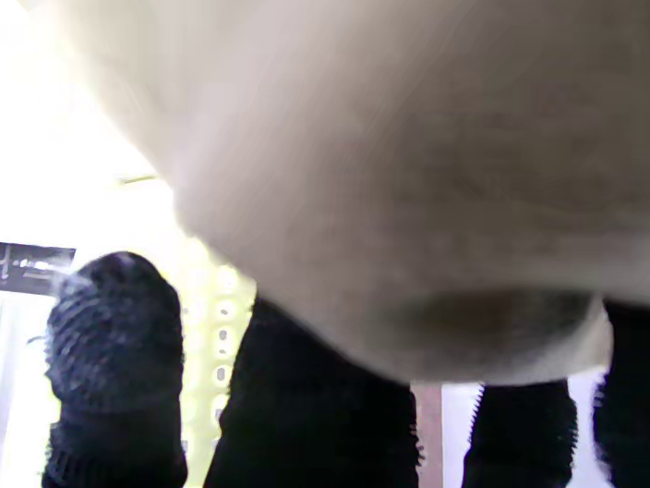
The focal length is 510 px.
> Guess how far the surface at <27, 200> is from the lens. Give it in cm. No need to be exact.
About 36 centimeters
> What's the camera depth reading for the surface at <62, 90>? Give it in cm. No need to be exact.
About 22 centimeters
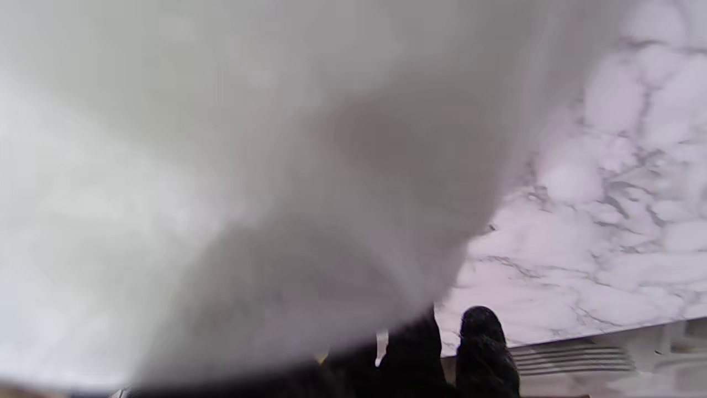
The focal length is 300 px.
> Guess how far the surface at <384, 142> is from the lens. Give it in cm. No need to be exact.
About 13 centimeters
> What's the camera depth reading for the surface at <326, 96>? Give it in cm. No need to be exact.
About 12 centimeters
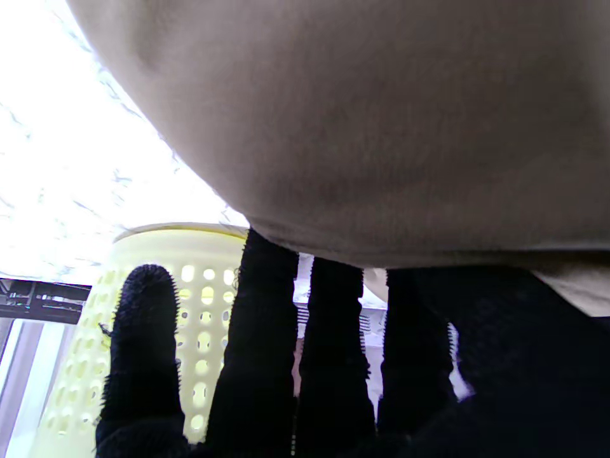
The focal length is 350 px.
> Guess how far the surface at <51, 258> is from the lens. Give it in cm. No need to be exact.
About 37 centimeters
> What's the camera depth reading for the surface at <197, 184>? Give it in cm. No need to be exact.
About 25 centimeters
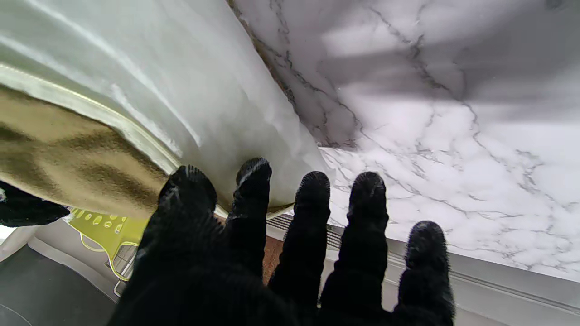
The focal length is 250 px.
> Guess how far the surface at <323, 75> is from the lens. Give it in cm. No need to be exact.
About 17 centimeters
> What's the camera depth reading for the surface at <113, 217>? Give it in cm. No need to be exact.
About 41 centimeters
